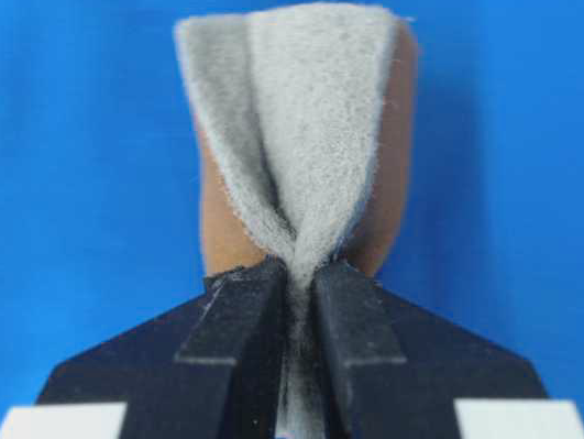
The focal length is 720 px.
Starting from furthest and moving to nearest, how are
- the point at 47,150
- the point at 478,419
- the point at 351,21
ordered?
the point at 47,150 → the point at 351,21 → the point at 478,419

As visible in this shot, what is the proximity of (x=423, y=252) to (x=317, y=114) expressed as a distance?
4.8 cm

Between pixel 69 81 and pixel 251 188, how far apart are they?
7.2 centimetres

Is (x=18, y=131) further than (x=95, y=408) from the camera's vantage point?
Yes

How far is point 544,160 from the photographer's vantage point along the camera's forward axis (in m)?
0.185

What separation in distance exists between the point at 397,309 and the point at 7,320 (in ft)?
0.401

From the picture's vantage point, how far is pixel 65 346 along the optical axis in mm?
184

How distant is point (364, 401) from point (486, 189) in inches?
4.73

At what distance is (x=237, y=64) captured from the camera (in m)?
0.169

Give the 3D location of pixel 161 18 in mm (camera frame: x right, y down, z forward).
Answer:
(-36, -55, 200)

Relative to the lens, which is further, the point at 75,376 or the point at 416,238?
the point at 416,238

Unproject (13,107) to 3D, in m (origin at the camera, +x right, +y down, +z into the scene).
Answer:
(-0.076, -0.030, 0.198)

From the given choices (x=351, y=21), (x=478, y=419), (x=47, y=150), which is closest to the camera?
(x=478, y=419)

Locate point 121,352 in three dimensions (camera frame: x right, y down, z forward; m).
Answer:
(-0.021, 0.016, 0.088)

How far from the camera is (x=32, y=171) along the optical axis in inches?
7.62

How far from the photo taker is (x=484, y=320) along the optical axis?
0.589 ft

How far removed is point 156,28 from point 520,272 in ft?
0.386

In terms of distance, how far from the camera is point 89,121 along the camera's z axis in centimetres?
19.5

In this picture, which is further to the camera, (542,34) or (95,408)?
(542,34)

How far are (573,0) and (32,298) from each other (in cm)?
16.4

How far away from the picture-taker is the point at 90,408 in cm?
7.4

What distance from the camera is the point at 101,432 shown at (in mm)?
70

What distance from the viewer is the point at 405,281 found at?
18.2 centimetres
